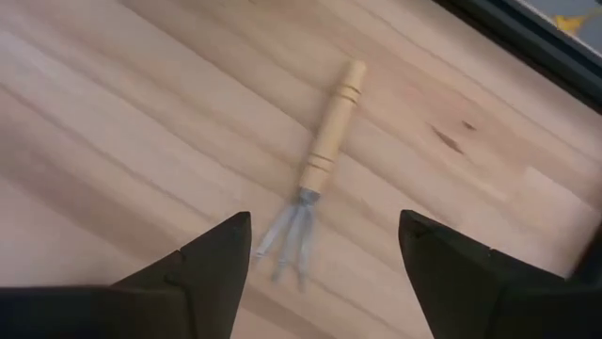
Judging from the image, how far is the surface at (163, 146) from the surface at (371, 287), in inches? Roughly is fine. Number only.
7
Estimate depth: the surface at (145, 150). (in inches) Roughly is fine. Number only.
8
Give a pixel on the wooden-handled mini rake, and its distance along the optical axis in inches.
(329, 141), 9in
